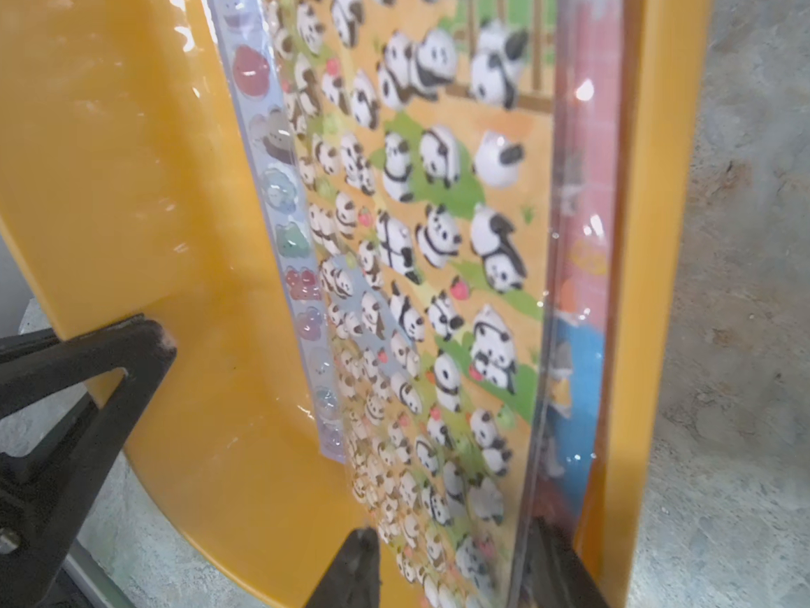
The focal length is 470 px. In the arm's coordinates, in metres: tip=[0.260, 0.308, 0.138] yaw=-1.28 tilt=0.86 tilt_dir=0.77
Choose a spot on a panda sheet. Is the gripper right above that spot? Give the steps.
Panda sheet: pixel (439, 160)
Going straight down, the gripper lands at: (476, 533)
Gap right in the image ≈ 0.013 m, after correcting for the viewing angle (in raw pixels, the point is left of the landing spot)
Gap up in the image ≈ 0.061 m
Image right, in the arm's axes = (cos(yaw), sin(yaw)) = (cos(-1.28), sin(-1.28)) = (0.287, -0.958)
Image up, in the arm's axes = (-sin(yaw), cos(yaw)) = (0.958, 0.287)
Move = gap right · image right + gap up · image up = 0.013 · (0.287, -0.958) + 0.061 · (0.958, 0.287) = (0.062, 0.005) m
Target = tip + move = (0.260, 0.308) + (0.062, 0.005) = (0.322, 0.313) m
Distance to move = √(0.062² + 0.005²) = 0.062 m
Lined up (within 0.02 m)? 0.062 ≥ 0.02, so no
